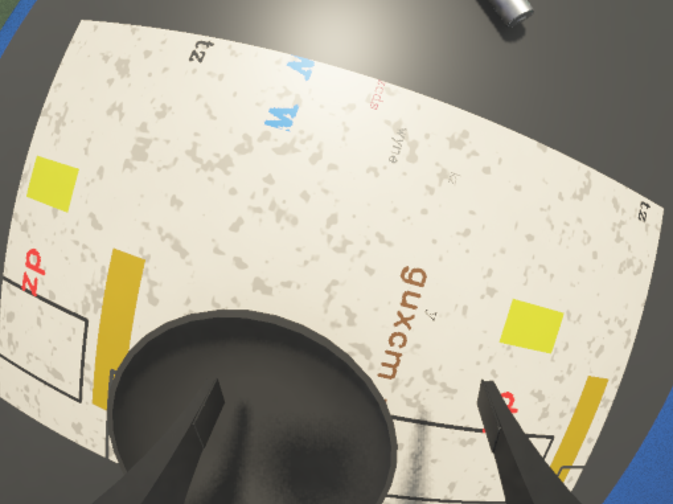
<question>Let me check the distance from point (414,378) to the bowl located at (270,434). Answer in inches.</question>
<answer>around 3.3 inches</answer>
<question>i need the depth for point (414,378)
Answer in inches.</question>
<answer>around 7.6 inches</answer>
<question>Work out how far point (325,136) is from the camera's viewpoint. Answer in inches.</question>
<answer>around 7.3 inches</answer>
